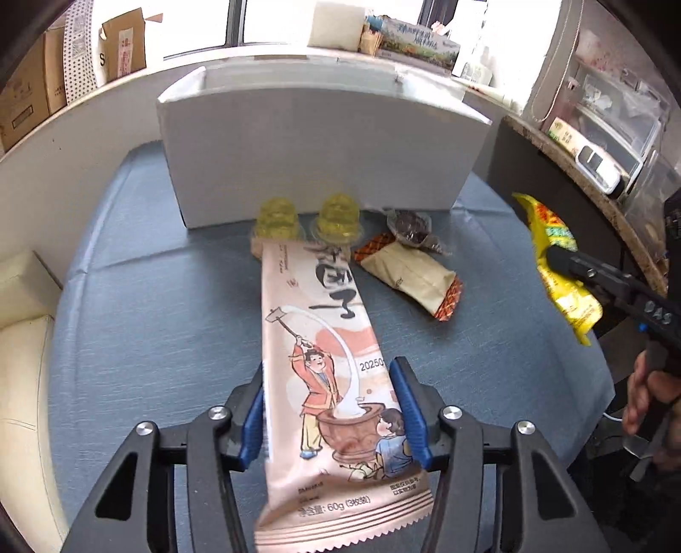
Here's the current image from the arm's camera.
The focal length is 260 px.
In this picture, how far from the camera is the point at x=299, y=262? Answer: I'd estimate 15 centimetres.
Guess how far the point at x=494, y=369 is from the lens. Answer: Close to 17 centimetres.
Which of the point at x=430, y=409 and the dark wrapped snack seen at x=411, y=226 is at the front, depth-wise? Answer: Going with the point at x=430, y=409.
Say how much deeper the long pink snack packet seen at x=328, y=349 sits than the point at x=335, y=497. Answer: About 4 centimetres.
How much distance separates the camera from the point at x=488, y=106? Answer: Looks like 43 centimetres.
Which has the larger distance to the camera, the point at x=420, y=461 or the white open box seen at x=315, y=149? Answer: The white open box seen at x=315, y=149 sits farther back.
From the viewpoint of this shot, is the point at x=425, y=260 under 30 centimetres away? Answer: yes
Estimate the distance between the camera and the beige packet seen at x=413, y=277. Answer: Roughly 18 centimetres from the viewpoint.
